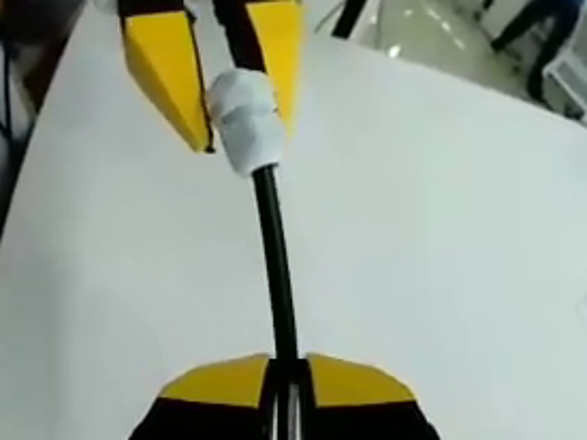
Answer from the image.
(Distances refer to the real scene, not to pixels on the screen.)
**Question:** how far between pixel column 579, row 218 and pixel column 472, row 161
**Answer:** ~227 millimetres

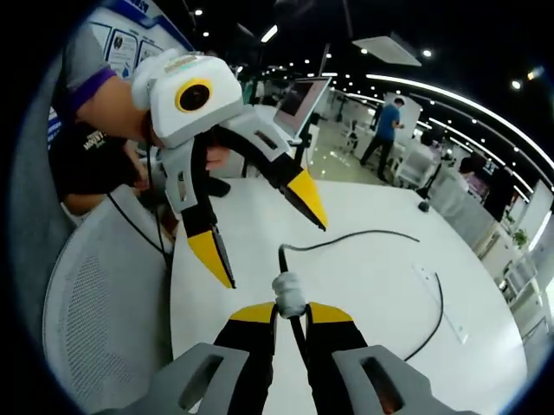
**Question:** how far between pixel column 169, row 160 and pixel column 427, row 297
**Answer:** ~565 millimetres

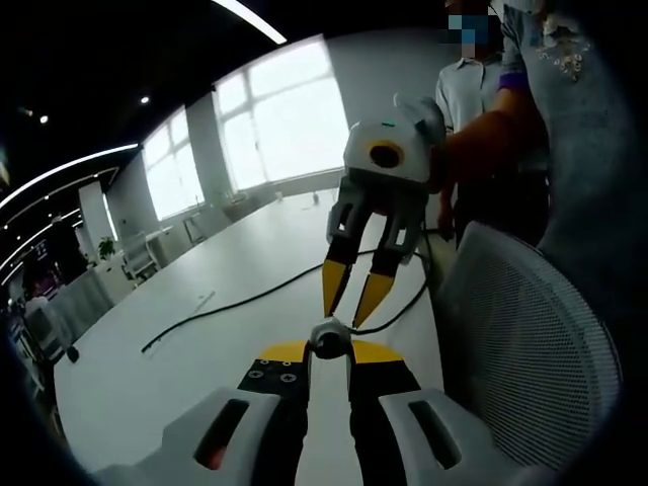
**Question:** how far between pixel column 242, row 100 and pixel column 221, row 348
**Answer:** ~3263 millimetres

